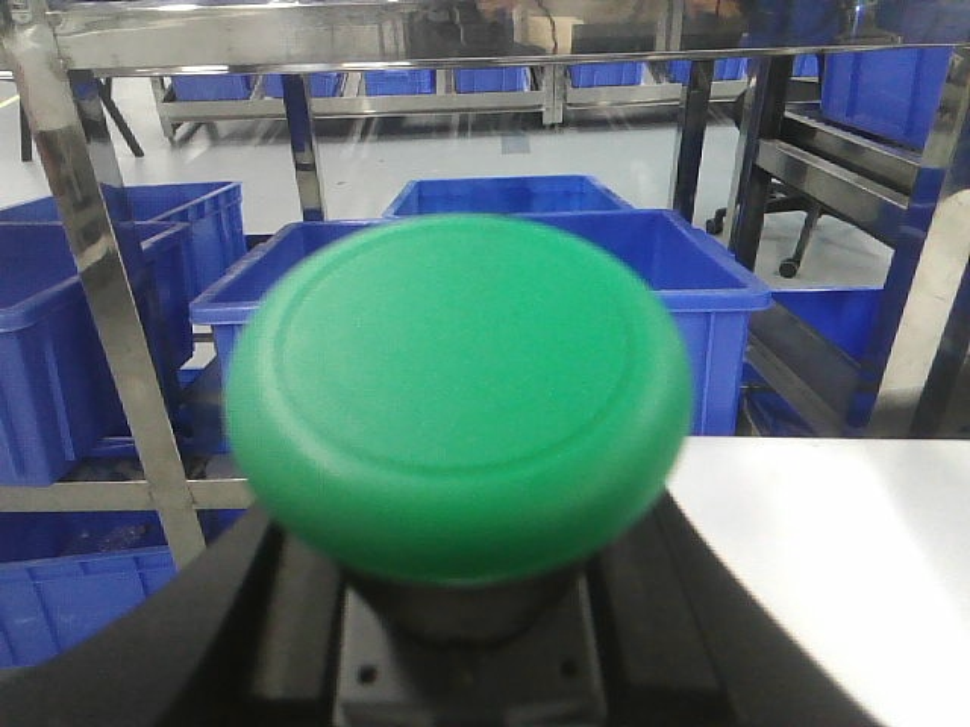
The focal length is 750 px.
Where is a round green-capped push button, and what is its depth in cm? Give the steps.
Location: (456, 394)
Edge pixels: (226, 399), (690, 399)
Size in the image = 690 - 226 = 464 px
Physical size ≈ 4.9 cm
Distance from the camera = focal length * physical size / size in the image = 750 * 4.9 / 464 = 7.9 cm
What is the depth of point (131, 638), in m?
0.075
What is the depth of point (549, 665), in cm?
8.8
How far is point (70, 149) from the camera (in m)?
0.541
